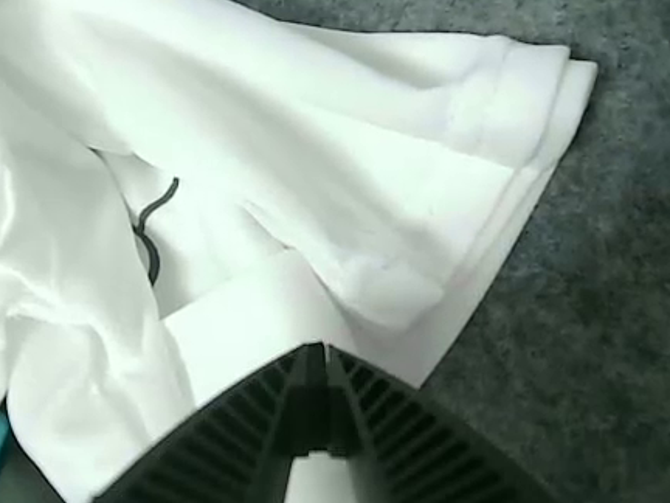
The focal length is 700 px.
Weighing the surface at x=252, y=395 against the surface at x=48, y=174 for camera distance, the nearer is the surface at x=252, y=395.
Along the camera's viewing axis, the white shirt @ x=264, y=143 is 6 inches out.
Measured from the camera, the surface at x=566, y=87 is 5 inches away.
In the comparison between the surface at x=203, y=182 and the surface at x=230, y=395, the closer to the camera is the surface at x=230, y=395.
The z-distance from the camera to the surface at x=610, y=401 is 6 inches.
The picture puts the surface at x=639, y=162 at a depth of 6 inches.
